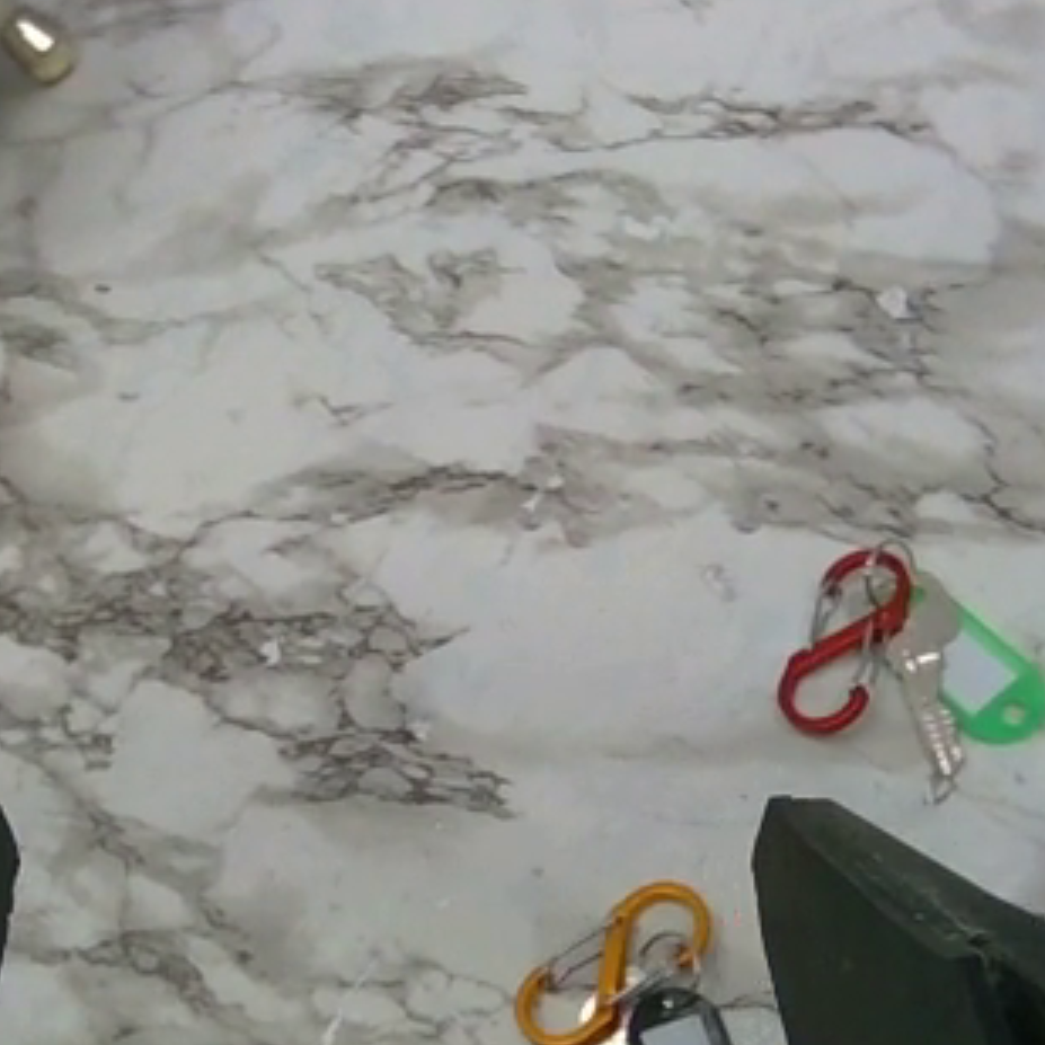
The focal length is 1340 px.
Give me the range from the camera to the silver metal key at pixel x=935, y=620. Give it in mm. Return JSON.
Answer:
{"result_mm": 325}
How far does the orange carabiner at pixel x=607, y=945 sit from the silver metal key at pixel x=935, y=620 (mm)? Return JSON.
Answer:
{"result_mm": 113}
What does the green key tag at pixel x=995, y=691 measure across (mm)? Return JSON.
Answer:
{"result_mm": 27}
